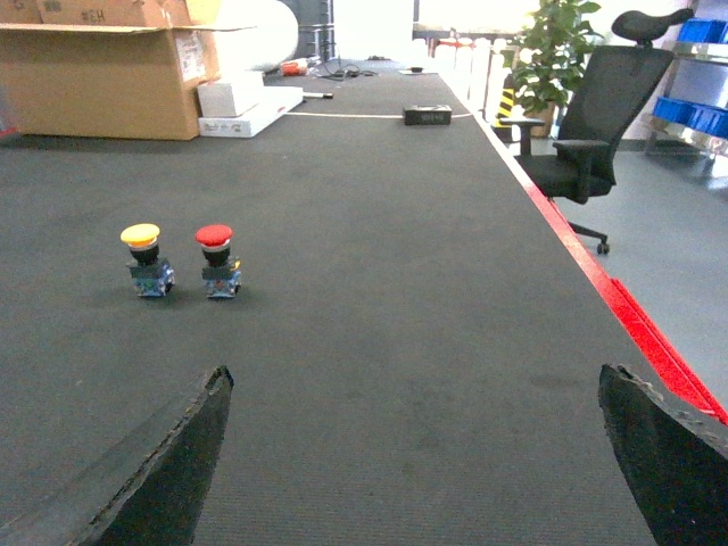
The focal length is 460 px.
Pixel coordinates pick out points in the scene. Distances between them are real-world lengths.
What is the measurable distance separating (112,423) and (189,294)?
0.191 meters

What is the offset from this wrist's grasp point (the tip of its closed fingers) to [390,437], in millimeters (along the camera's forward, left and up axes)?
(257, -6, -98)

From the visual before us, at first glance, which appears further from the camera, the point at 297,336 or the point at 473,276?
the point at 473,276

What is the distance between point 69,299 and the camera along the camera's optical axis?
1.700 ft

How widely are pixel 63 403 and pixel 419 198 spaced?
61.2 cm

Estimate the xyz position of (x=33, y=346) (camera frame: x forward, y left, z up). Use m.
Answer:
(0.448, 0.333, -0.062)

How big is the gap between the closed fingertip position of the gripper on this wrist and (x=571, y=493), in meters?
0.283

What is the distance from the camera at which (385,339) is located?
0.466 meters

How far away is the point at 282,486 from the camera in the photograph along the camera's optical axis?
0.322 m

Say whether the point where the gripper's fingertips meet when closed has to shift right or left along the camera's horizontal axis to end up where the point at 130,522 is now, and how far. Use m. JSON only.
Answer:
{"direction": "left", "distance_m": 0.044}

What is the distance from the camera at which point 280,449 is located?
34.8 centimetres

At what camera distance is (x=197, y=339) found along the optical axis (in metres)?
0.459

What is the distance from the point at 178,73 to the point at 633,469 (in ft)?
3.953

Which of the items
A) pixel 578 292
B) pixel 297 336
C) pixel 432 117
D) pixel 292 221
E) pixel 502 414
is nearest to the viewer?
pixel 502 414

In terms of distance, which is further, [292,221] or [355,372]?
[292,221]

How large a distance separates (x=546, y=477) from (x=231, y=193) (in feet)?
2.278

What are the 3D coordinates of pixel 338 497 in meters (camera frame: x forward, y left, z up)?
(0.315, 0.023, -0.148)

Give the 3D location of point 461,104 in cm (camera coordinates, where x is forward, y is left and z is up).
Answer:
(161.7, -31.7, 63.7)

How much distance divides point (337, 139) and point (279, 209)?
1.534 ft

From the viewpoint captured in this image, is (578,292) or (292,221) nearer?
(578,292)

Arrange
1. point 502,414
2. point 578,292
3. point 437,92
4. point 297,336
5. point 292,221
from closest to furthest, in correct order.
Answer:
point 502,414 < point 297,336 < point 578,292 < point 292,221 < point 437,92

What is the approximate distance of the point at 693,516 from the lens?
76mm

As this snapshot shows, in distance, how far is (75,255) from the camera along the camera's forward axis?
0.615 m

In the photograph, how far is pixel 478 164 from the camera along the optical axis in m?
0.995

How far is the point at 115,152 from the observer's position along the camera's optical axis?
1032mm

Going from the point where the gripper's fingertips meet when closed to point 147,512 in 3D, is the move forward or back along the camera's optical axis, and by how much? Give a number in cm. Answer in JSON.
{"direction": "back", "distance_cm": 3.2}

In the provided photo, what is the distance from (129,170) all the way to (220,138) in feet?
0.906
